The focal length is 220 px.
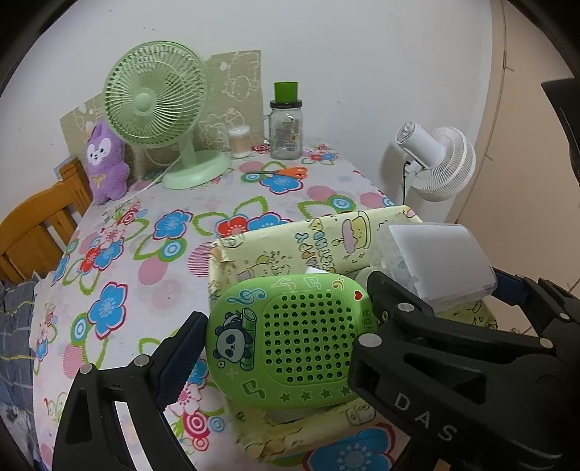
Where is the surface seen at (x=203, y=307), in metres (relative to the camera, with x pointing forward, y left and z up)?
(0.243, 0.105, -0.064)

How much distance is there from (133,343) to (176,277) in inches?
4.27

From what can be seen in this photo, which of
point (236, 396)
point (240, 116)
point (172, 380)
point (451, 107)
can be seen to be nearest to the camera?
point (172, 380)

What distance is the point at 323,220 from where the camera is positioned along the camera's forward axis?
7.50 inches

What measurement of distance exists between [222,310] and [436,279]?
0.377 feet

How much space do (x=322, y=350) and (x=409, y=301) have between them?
0.048 meters

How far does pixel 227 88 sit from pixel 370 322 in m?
0.607

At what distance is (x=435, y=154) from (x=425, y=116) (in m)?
0.256

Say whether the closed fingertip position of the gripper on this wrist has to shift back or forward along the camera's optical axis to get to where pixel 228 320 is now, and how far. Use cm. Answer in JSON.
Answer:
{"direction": "back", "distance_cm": 2.1}

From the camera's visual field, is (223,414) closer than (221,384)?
No

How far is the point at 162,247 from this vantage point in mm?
309

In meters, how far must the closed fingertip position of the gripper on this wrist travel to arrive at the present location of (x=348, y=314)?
0.035

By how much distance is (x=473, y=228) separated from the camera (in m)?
0.927

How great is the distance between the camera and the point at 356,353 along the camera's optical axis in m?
0.062

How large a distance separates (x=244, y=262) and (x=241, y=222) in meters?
0.167

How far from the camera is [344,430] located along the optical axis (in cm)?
8.3

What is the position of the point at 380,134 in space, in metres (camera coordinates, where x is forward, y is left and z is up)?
(0.673, -0.315, 0.423)

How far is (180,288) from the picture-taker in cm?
26.0

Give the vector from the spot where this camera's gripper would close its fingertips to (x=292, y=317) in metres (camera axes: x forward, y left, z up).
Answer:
(-0.019, 0.000, 0.002)

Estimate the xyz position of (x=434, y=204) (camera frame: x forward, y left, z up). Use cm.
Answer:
(106.7, -81.1, 27.7)

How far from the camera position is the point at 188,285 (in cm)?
26.3

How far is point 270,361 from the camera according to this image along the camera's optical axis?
10.0 cm

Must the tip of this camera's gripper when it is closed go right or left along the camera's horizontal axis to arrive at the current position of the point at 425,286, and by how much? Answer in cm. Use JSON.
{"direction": "right", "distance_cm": 6.6}

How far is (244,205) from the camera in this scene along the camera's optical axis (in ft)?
1.229

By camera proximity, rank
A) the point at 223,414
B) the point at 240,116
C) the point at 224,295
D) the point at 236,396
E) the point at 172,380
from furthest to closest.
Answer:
1. the point at 240,116
2. the point at 223,414
3. the point at 224,295
4. the point at 236,396
5. the point at 172,380

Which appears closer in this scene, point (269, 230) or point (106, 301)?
point (269, 230)

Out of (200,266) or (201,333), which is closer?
(201,333)
